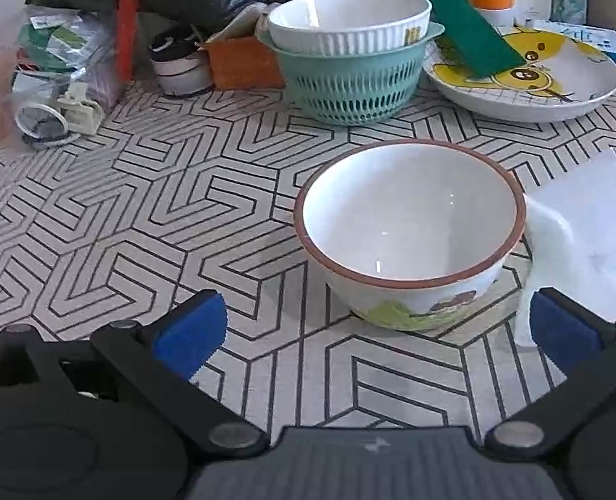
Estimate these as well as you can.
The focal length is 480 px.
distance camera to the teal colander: 336 millimeters
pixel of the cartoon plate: <533, 79>
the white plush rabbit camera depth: not found
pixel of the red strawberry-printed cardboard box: not in view
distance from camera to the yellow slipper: not found
